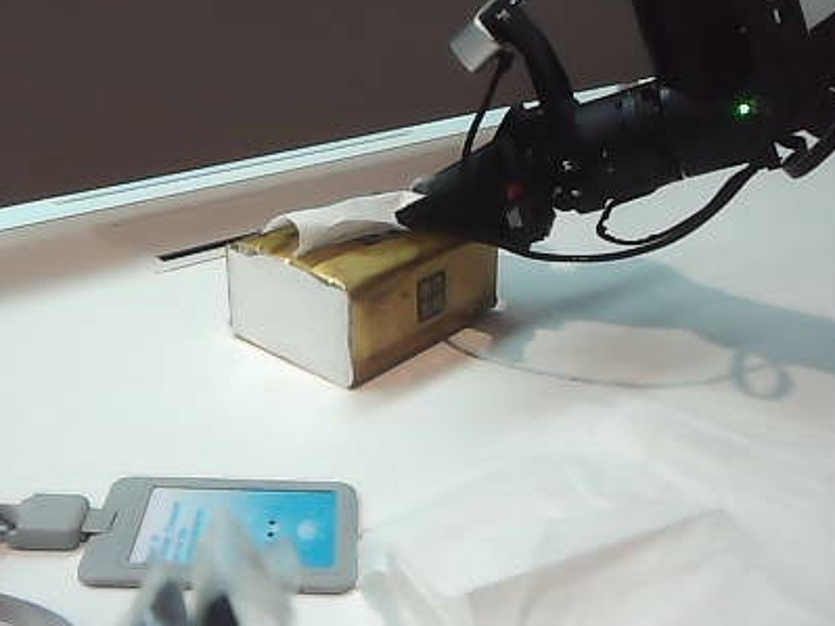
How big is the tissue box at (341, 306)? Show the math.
Actual span: about 15.3 cm
Edges: (228, 301), (477, 313)
Apparent span = sqrt((477 - 228)^2 + (313 - 301)^2) = 249 px
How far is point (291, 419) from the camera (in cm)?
48.1
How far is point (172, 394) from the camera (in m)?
0.506
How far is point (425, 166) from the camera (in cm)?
89.1
